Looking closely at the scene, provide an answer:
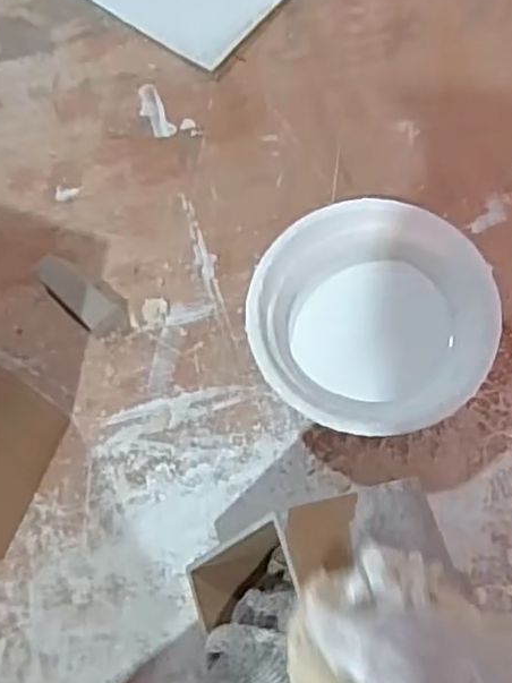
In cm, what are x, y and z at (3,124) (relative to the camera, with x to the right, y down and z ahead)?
(-20.6, -18.0, 65.3)

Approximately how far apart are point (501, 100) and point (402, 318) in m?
0.229

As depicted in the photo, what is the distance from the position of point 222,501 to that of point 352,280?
0.625ft

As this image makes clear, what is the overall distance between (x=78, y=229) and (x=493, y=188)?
1.113 ft

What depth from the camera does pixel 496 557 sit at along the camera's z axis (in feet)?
1.621

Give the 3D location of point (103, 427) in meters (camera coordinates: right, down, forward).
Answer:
(-0.109, 0.064, 0.555)

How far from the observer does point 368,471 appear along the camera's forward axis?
1.713ft

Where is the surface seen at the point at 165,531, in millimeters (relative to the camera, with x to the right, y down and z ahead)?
(-61, 135, 524)

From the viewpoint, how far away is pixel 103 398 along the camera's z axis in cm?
56.3

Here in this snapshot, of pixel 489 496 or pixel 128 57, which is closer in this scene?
pixel 489 496

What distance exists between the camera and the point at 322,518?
15.24 inches

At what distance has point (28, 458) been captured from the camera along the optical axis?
1.707 ft

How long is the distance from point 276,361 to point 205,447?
89 millimetres

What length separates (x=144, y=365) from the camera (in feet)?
1.872

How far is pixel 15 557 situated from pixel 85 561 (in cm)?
4.8

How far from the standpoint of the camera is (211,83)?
64.8cm

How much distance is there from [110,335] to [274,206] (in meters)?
0.166

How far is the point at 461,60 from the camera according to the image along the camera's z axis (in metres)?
0.642

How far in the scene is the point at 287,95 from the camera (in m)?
0.636
